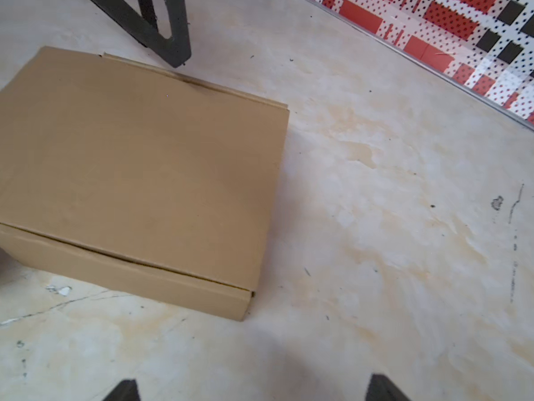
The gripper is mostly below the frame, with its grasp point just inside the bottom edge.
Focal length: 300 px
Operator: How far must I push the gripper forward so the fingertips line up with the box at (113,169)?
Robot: About 12.3 centimetres.
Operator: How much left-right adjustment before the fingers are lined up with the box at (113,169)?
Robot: Should be 8.3 centimetres left.
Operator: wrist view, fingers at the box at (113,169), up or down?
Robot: Nudge it up.
